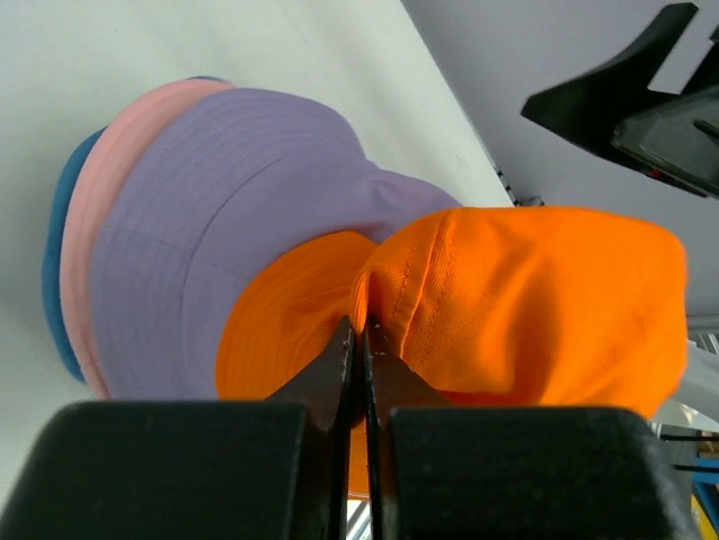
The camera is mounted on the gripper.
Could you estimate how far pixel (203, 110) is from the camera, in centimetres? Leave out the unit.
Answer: 24.4
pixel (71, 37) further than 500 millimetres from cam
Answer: no
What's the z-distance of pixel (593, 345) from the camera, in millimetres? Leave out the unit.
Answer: 161
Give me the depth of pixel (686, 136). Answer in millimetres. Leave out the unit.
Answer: 211
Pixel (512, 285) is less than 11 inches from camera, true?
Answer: yes
